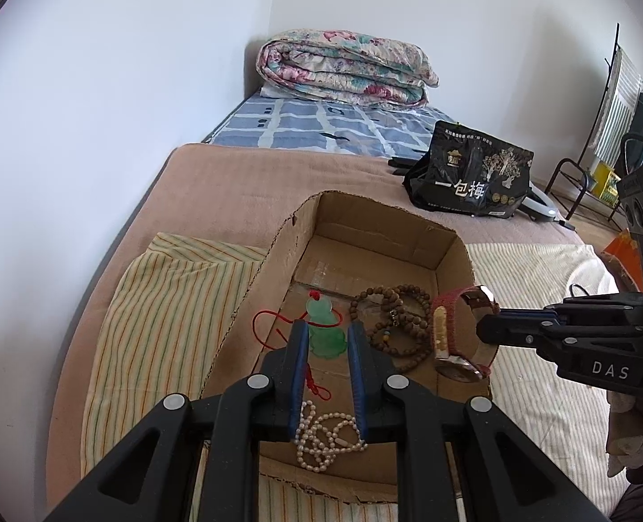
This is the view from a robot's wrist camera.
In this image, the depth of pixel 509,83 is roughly 48.3in.
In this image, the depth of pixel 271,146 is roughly 22.1in.
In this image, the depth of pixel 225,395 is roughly 2.7in.
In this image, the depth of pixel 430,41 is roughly 43.6in.
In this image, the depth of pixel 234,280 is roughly 10.3in.
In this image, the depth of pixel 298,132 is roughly 25.2in.
